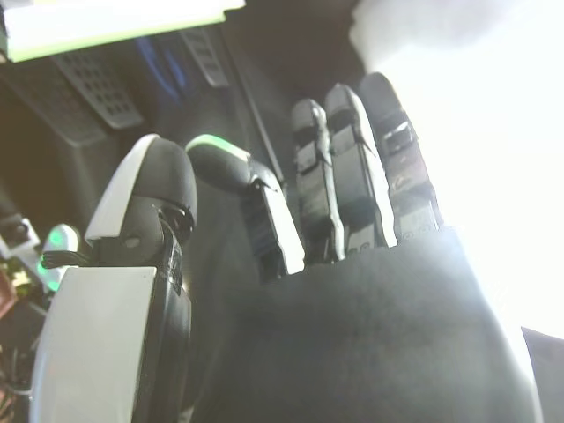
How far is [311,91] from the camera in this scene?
0.945m

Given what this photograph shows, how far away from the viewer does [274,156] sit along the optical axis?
0.944 meters
